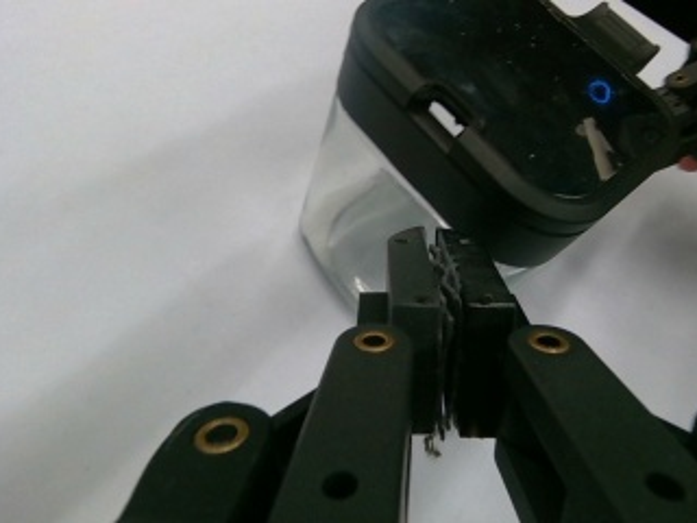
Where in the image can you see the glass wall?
[369,214]

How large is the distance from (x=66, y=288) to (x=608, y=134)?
6.18 inches

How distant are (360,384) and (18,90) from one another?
0.187 meters

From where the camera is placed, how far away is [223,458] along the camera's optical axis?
2.14 inches

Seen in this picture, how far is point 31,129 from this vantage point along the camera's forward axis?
6.80 inches

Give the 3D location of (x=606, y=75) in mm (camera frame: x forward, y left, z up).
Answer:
(120, -69, 50)

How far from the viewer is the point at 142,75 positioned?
199 millimetres

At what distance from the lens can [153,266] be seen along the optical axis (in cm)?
15.7

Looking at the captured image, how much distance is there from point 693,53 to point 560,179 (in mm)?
119

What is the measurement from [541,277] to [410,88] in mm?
123

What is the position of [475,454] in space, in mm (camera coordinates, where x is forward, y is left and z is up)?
(150, -41, -62)

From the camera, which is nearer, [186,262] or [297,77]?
[186,262]

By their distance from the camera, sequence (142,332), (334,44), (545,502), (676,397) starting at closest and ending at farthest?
(545,502)
(142,332)
(676,397)
(334,44)

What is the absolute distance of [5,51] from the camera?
188 millimetres

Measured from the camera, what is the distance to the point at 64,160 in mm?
169

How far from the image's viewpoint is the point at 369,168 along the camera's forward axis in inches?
5.05

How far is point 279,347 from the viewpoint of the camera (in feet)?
0.502

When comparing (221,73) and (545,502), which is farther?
(221,73)
